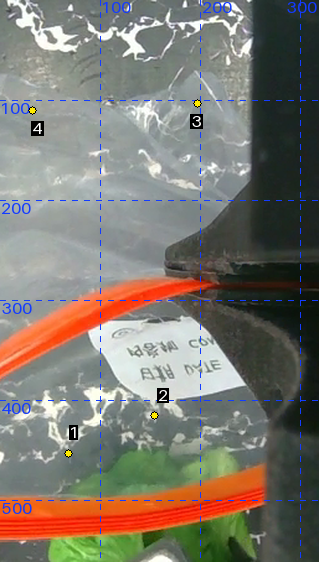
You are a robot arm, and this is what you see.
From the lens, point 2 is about 14.9 in away.
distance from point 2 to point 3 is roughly 8.4 in
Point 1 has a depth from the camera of 14.8 in.
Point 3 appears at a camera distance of 14.0 in.
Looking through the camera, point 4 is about 13.5 in away.
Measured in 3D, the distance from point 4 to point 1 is 9.3 in.
